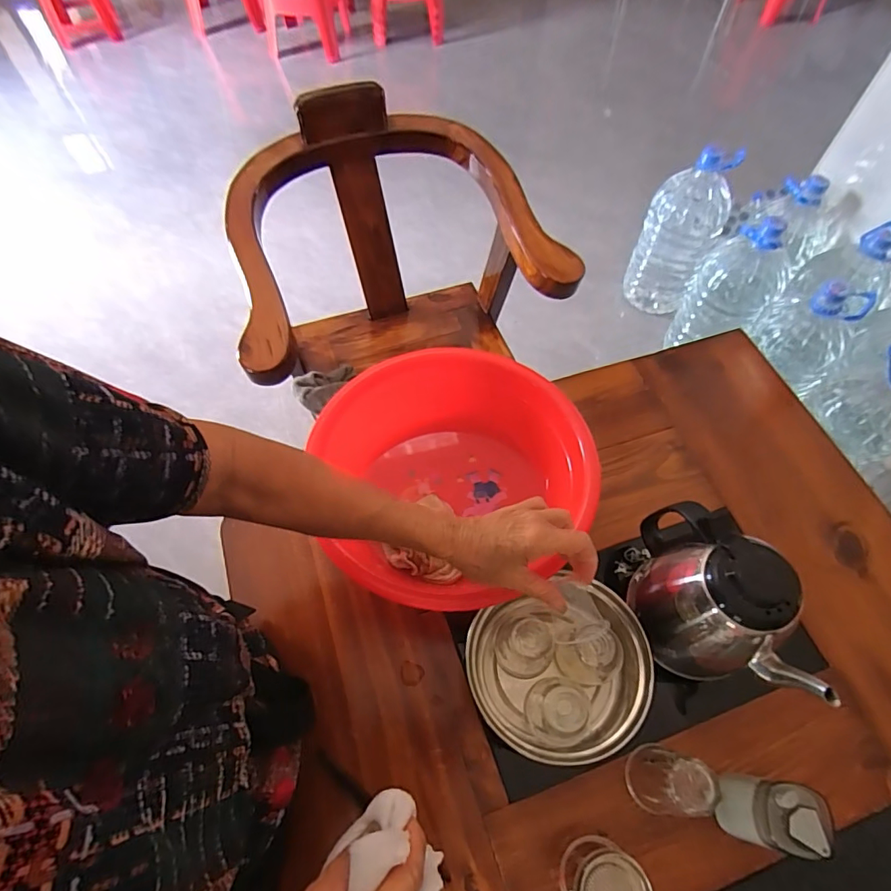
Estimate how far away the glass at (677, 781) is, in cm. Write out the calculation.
Edge pixels: (624, 768), (718, 801)
True size: about 8.8 cm
Size in the image = sqrt((718 - 624)^2 + (801 - 768)^2) = 100 px
Focal length: about 480 px
Depth = focal length * true size / size in the image = 480 * 8.8 / 100 = 42.2 cm
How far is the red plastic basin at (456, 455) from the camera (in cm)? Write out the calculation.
Edge pixels: (304, 448), (597, 448)
True size: about 33.3 cm
Size in the image = 597 - 304 = 293 px
Depth = focal length * true size / size in the image = 480 * 33.3 / 293 = 54.6 cm
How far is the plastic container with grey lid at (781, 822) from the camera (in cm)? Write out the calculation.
Edge pixels: (716, 803), (834, 831)
True size: about 10.5 cm
Size in the image = sqrt((834 - 716)^2 + (831 - 803)^2) = 121 px
Depth = focal length * true size / size in the image = 480 * 10.5 / 121 = 41.7 cm
